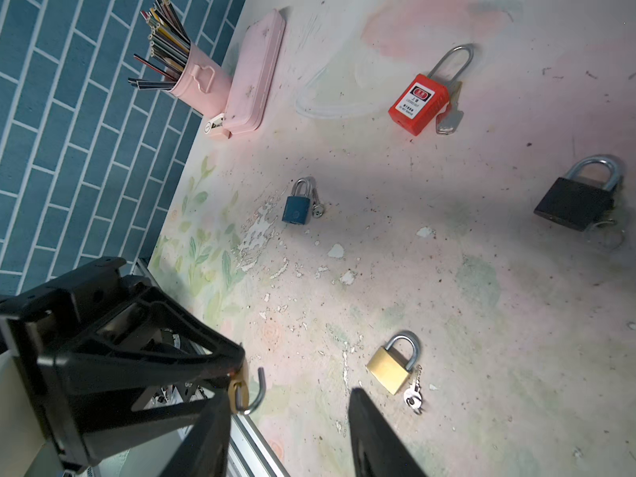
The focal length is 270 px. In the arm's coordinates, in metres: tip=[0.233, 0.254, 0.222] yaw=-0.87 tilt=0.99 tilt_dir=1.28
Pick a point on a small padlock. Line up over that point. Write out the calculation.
Small padlock: at (386, 368)
Going straight down, the gripper lands at: (429, 364)
Gap right in the image ≈ -0.038 m
Gap up in the image ≈ -0.005 m
Image right, in the arm's axes = (cos(yaw), sin(yaw)) = (cos(-0.87), sin(-0.87)) = (0.645, -0.764)
Image up, in the arm's axes = (-sin(yaw), cos(yaw)) = (0.764, 0.645)
Move = gap right × image right + gap up × image up = -0.038 × (0.645, -0.764) + (-0.005) × (0.764, 0.645) = (-0.028, 0.026) m
Goal = tip + move = (0.233, 0.254) + (-0.028, 0.026) = (0.205, 0.280) m
Length of the move = √((-0.028)² + 0.026²) = 0.038 m
Lined up already (within 0.02 m)? 0.038 ≥ 0.02, so no
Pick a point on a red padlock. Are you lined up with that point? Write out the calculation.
Red padlock: at (423, 100)
Going straight down, the gripper lands at: (429, 364)
Gap right in the image ≈ 0.038 m (measured parallel to the ground, though from here the point appears left of the landing spot)
Gap up in the image ≈ 0.243 m
Image right, in the arm's axes = (cos(yaw), sin(yaw)) = (cos(-0.87), sin(-0.87)) = (0.645, -0.764)
Image up, in the arm's axes = (-sin(yaw), cos(yaw)) = (0.764, 0.645)
Move = gap right × image right + gap up × image up = 0.038 × (0.645, -0.764) + 0.243 × (0.764, 0.645) = (0.210, 0.128) m
Goal = tip + move = (0.233, 0.254) + (0.210, 0.128) = (0.443, 0.382) m
Length of the move = √(0.210² + 0.128²) = 0.246 m
Lined up (within 0.02 m)? 0.246 ≥ 0.02, so no
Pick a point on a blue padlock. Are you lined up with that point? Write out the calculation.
Blue padlock: at (298, 206)
Going straight down, the gripper lands at: (429, 364)
Gap right in the image ≈ -0.133 m
Gap up in the image ≈ 0.187 m
Image right, in the arm's axes = (cos(yaw), sin(yaw)) = (cos(-0.87), sin(-0.87)) = (0.645, -0.764)
Image up, in the arm's axes = (-sin(yaw), cos(yaw)) = (0.764, 0.645)
Move = gap right × image right + gap up × image up = -0.133 × (0.645, -0.764) + 0.187 × (0.764, 0.645) = (0.057, 0.222) m
Goal = tip + move = (0.233, 0.254) + (0.057, 0.222) = (0.290, 0.476) m
Length of the move = √(0.057² + 0.222²) = 0.229 m
Lined up (within 0.02 m)? 0.229 ≥ 0.02, so no
